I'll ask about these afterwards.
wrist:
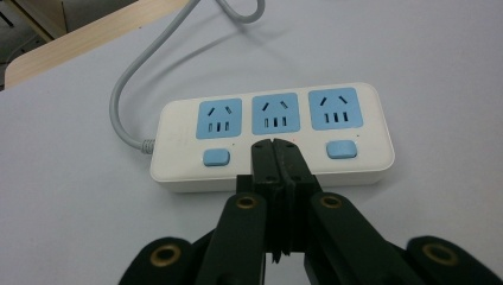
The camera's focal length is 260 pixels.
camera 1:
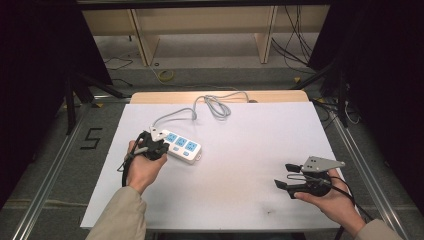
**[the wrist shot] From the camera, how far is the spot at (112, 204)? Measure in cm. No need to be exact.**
Roughly 21 cm

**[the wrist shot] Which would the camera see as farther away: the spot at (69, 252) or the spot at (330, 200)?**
The spot at (69, 252)

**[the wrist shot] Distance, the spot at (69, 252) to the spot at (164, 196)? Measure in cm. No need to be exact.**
Roughly 8 cm

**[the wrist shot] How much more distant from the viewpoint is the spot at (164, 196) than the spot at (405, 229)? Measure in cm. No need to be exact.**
Roughly 4 cm

